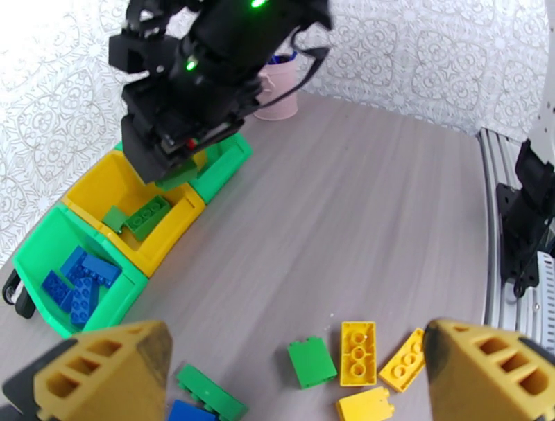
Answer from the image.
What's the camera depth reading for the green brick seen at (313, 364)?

About 8.5 inches

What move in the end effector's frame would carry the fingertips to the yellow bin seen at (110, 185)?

10.9 inches left, 2.6 inches down and 11.4 inches forward

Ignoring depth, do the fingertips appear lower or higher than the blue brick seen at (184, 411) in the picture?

Higher

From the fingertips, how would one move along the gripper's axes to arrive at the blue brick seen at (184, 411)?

3.7 inches left, 6.2 inches down and 0.8 inches forward

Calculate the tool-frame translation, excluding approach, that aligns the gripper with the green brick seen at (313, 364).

0.7 inches right and 5.4 inches down

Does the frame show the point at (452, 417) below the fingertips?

Yes

